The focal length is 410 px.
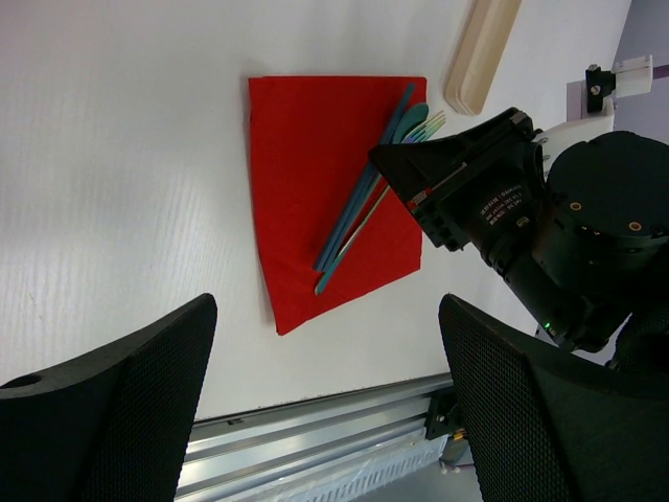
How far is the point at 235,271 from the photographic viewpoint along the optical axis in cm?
31.3

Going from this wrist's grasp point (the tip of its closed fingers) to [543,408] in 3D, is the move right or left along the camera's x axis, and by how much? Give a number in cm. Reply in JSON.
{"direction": "right", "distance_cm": 4.3}

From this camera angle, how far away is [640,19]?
0.749 meters

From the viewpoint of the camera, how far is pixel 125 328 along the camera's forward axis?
269 mm

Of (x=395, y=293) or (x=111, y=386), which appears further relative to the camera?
(x=395, y=293)

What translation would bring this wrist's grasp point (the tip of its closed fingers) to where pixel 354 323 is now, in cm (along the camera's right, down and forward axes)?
(2.3, 5.3, 26.6)

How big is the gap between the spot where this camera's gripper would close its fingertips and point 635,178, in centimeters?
13.7

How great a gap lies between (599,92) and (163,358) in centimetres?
29.3

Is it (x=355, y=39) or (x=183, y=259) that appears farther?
(x=355, y=39)

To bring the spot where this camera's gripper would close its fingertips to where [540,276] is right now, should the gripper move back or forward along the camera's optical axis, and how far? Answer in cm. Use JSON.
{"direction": "forward", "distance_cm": 8.1}

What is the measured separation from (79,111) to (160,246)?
91 mm

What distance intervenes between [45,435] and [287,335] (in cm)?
30.4

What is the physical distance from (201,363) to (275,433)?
282 millimetres

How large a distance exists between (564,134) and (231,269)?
0.812 ft

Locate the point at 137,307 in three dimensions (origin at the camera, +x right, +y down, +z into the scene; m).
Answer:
(-0.132, 0.036, 0.271)

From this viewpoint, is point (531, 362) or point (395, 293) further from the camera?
point (395, 293)

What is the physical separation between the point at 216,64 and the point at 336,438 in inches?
14.71

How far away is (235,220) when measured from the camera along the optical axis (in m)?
0.303

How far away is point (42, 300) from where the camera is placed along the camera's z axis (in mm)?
235

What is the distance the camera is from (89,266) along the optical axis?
9.69 inches

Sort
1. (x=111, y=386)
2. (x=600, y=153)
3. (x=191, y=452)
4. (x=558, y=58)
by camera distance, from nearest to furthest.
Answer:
(x=111, y=386) < (x=600, y=153) < (x=191, y=452) < (x=558, y=58)

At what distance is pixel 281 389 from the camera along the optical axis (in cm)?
37.2

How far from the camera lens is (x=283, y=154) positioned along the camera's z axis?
12.32 inches

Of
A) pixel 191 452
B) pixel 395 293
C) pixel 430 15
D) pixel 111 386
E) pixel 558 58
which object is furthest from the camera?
pixel 558 58

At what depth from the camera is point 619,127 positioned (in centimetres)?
76.2

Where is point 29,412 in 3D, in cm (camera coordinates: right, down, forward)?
(-4.4, 2.3, 5.8)

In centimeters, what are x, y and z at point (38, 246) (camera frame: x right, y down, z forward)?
(-16.6, -0.4, 22.7)
